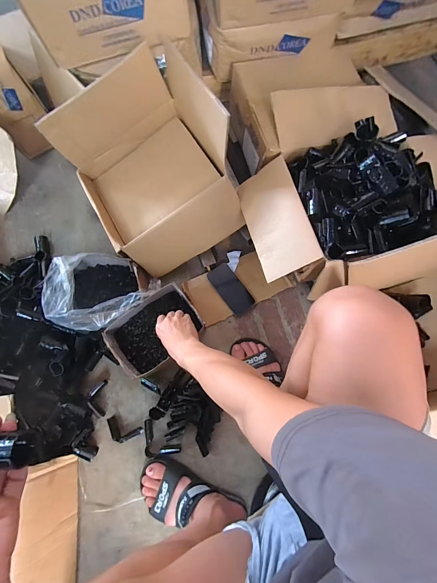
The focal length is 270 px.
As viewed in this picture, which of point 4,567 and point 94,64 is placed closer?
point 4,567

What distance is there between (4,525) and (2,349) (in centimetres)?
46.5

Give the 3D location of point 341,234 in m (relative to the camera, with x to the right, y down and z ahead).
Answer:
(0.248, -0.115, 0.547)

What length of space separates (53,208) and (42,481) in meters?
0.764

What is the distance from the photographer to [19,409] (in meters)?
0.578

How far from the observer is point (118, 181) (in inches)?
30.98

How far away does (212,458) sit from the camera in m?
0.642

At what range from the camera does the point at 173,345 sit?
557 millimetres

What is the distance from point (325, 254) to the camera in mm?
548

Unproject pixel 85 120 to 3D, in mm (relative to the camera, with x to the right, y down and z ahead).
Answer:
(-317, -406, 648)

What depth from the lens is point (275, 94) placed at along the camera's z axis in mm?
642

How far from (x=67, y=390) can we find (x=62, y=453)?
5.43 inches

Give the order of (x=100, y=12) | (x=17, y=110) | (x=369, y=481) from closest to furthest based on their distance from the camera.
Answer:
(x=369, y=481) → (x=100, y=12) → (x=17, y=110)

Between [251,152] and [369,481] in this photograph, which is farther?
[251,152]

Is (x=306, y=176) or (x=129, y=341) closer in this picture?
(x=306, y=176)

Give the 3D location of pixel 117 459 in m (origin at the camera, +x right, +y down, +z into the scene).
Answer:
(-0.242, 0.402, 0.654)

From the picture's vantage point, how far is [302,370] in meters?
0.412

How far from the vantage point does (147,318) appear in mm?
687

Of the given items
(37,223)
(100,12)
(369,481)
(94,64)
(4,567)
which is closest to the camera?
(369,481)

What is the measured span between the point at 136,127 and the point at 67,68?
0.178 meters

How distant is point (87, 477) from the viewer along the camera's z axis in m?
0.638

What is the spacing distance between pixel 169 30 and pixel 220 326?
687 mm

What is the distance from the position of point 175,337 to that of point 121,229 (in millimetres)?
341
